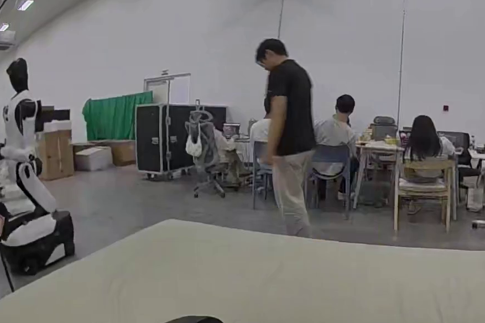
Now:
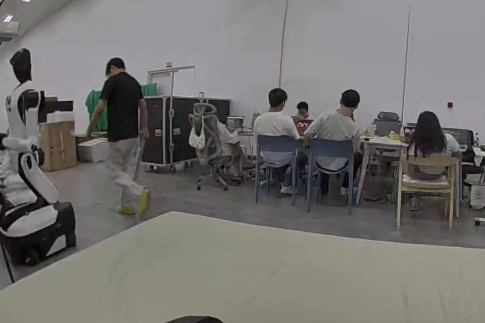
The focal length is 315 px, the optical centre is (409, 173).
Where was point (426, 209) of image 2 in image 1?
[423, 212]
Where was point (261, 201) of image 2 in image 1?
[259, 208]
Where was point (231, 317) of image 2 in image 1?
[231, 319]
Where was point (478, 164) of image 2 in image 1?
[474, 166]
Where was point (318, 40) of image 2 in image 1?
[313, 46]
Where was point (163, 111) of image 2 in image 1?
[159, 119]
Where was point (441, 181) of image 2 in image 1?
[437, 184]
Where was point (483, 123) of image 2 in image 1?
[479, 125]
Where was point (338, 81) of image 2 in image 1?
[333, 87]
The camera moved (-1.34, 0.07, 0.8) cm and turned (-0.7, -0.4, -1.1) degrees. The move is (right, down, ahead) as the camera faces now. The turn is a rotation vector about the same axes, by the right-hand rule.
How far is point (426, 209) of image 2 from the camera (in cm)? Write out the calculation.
Same point in image 1: (423, 212)
Lens distortion: small
Without the rotation = (423, 212) rotated by (0.7, 0.4, 1.1) degrees = (424, 208)
Disparity in x = 424 - 426 = -2 px, too small to triangulate
Depth: about 376.5 cm
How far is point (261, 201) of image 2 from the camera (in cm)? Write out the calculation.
Same point in image 1: (259, 208)
Lens distortion: too large to triangulate
Depth: about 351.7 cm
